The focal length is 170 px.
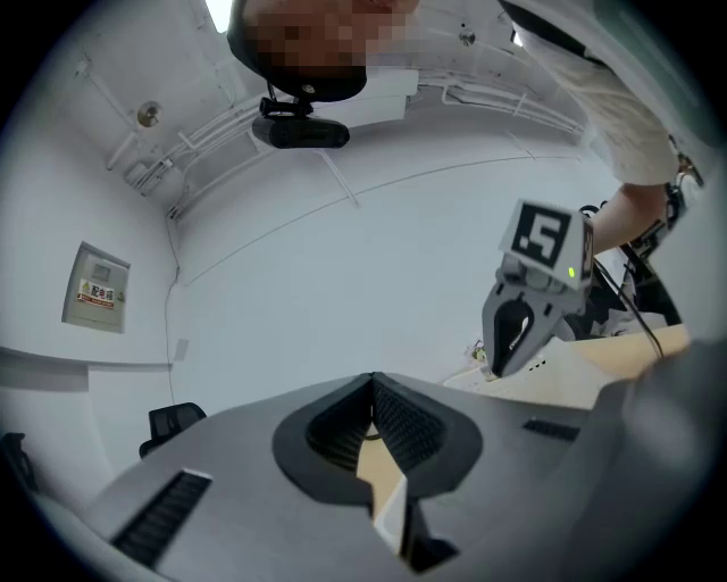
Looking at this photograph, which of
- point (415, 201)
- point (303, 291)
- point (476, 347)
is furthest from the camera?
point (415, 201)

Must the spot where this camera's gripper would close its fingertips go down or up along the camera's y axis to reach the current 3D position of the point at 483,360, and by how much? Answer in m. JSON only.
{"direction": "down", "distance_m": 0.197}

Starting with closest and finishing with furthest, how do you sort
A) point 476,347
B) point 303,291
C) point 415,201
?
point 476,347
point 303,291
point 415,201

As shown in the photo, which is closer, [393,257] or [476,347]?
[476,347]

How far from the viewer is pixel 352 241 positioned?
1.08 m

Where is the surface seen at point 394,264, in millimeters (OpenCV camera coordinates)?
(176, -165, 1029)

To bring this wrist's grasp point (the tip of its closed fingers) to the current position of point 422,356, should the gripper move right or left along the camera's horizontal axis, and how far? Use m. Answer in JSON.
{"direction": "right", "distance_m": 0.303}

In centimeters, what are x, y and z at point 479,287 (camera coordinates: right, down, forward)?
(72.5, -2.8, 97.6)

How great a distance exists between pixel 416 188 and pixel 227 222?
1577 millimetres

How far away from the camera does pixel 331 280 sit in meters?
1.02

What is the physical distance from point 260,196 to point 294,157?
20.45 inches

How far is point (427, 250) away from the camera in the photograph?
41.14 inches

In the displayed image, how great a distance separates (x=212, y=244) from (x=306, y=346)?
1188 mm

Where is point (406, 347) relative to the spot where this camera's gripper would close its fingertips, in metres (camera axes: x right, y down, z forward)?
(0.214, 0.257, 0.801)

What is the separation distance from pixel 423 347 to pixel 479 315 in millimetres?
410

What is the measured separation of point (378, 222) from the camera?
3.630 feet

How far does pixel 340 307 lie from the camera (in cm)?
97.9

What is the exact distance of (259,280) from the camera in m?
1.04

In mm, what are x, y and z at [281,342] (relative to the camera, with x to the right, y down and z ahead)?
(-504, 306, 939)

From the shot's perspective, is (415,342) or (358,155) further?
(358,155)

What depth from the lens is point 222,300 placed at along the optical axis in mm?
1014

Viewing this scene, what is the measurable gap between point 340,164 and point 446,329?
4.969 feet

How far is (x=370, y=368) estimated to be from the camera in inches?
34.92

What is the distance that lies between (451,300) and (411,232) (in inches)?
19.90

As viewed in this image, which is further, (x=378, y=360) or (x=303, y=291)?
(x=303, y=291)

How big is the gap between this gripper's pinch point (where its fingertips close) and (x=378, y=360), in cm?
85.7

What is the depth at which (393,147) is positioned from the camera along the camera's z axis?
1303mm
